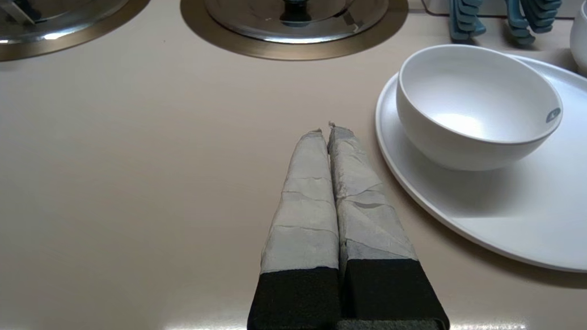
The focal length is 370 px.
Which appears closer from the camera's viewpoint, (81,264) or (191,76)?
(81,264)

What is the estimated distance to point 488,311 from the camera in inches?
9.38

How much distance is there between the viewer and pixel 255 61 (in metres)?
0.42

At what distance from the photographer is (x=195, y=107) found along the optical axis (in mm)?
365

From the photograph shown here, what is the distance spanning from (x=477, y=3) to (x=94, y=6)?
471 millimetres

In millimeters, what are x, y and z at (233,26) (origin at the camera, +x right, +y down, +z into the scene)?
(-73, -169, 451)

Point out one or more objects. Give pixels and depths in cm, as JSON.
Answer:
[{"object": "white plate", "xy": [583, 203], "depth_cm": 28.8}, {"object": "white bowl", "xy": [475, 101], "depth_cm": 32.3}]

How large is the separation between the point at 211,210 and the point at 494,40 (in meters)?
0.40

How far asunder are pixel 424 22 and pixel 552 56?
153mm

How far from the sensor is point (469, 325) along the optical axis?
0.23 metres

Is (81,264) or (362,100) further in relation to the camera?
(362,100)

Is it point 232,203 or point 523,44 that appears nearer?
point 232,203

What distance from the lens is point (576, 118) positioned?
0.35 m

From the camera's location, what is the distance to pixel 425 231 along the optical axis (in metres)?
0.28

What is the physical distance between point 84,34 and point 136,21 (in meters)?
0.06

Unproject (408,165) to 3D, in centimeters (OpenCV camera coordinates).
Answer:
(9.4, 0.1, 30.4)

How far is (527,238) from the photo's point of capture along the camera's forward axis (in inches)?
10.44

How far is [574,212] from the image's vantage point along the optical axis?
282 mm
